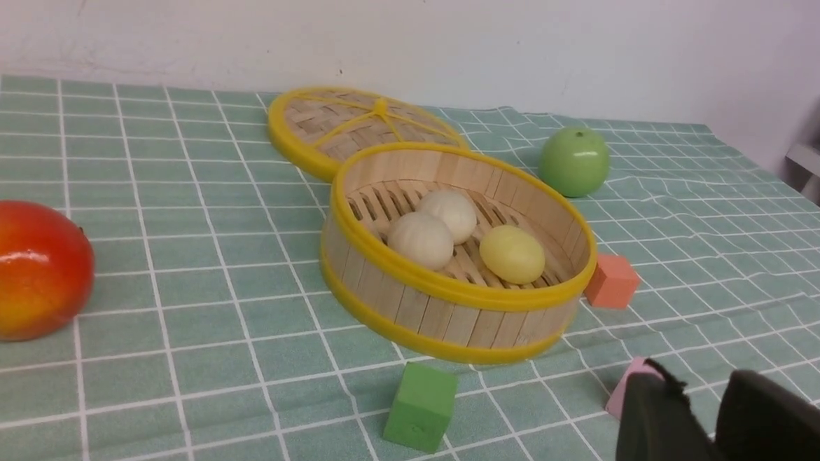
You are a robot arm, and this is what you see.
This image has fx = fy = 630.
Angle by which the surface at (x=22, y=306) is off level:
81 deg
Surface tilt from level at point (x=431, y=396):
1 deg
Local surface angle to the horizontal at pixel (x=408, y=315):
90 deg
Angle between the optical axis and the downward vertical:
59 deg
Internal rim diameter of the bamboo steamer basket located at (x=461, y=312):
0.212 meters
